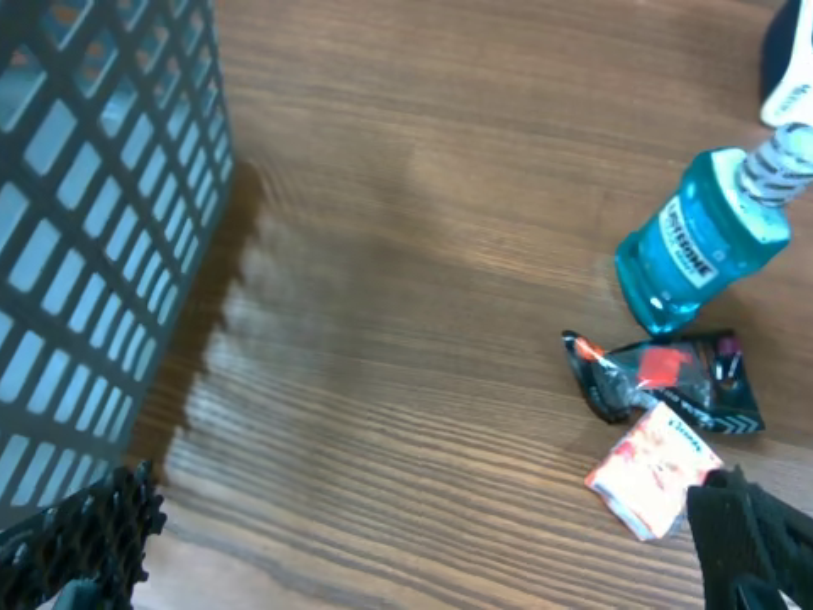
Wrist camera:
I'm wondering whether the mouthwash bottle is less wide than 30 mm. (yes/no)
=> No.
The packet at pixel (683, 371) is how far from the mouthwash bottle at pixel (717, 231)?
=> 110 mm.
What's the camera depth reading for the mouthwash bottle?
=> 314 mm.
